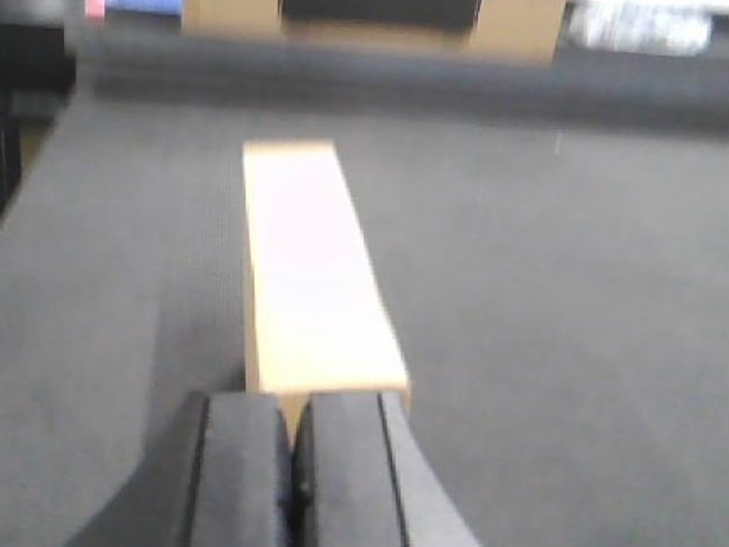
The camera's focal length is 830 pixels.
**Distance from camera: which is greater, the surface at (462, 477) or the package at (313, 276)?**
the surface at (462, 477)

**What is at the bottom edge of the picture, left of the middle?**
It is the pair of dark gripper fingers belonging to the camera's own gripper.

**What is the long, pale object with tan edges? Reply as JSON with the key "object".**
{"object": "rectangular block or box"}

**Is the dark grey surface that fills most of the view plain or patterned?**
Mostly plain

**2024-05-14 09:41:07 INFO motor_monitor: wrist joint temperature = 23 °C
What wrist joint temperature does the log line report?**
The log line reports a wrist joint temperature of 23 °C.

